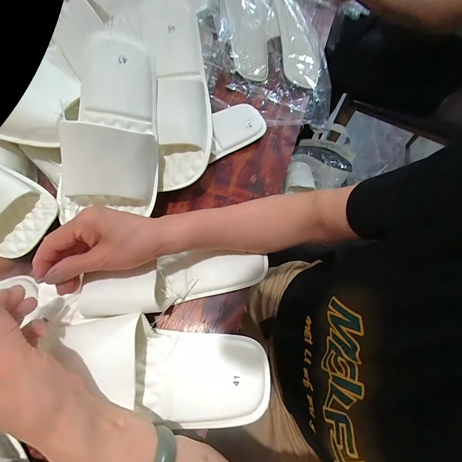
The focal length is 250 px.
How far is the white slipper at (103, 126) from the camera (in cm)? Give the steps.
Opposite edges: (108, 30), (108, 206)
Physical size across the view ~ 20.4 cm
Size in the image = 206 - 30 = 176 px
Depth = focal length * physical size / size in the image = 250 * 20.4 / 176 = 29.0 cm
